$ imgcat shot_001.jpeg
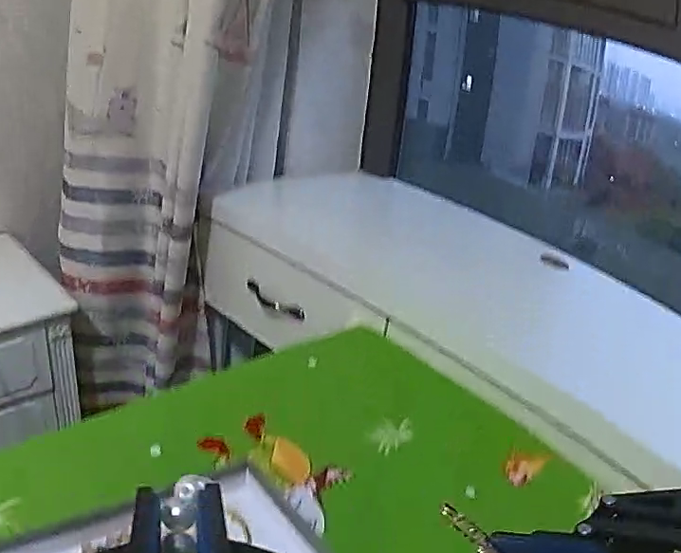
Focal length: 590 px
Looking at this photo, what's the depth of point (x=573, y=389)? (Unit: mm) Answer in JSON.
{"result_mm": 583}
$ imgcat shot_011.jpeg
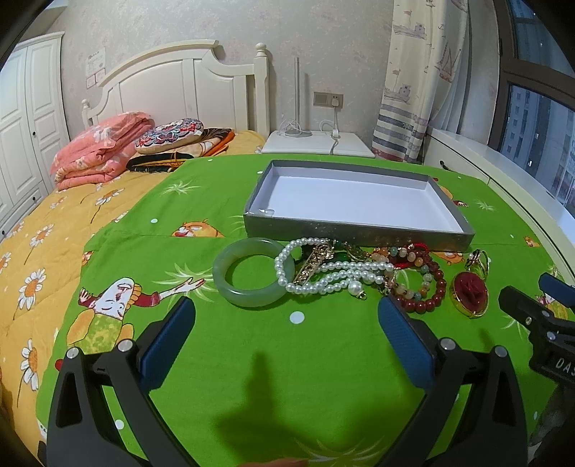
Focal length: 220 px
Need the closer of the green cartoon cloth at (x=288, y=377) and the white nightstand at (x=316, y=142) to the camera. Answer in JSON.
{"result": "green cartoon cloth"}
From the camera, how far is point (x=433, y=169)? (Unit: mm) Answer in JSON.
{"result_mm": 447}
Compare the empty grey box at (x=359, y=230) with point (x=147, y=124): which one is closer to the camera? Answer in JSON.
{"result": "empty grey box at (x=359, y=230)"}
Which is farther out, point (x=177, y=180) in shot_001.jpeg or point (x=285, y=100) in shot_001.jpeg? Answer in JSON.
{"result": "point (x=285, y=100) in shot_001.jpeg"}
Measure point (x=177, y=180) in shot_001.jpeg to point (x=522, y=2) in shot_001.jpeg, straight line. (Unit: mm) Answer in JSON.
{"result_mm": 674}
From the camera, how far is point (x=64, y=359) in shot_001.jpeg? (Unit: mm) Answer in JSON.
{"result_mm": 1005}
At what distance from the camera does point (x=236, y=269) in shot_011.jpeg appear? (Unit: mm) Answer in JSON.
{"result_mm": 223}
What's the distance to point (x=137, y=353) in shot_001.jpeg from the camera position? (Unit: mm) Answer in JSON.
{"result_mm": 1163}
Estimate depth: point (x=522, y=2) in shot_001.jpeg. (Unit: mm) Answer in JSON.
{"result_mm": 915}
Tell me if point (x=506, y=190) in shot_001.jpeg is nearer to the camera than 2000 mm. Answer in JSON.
{"result": true}
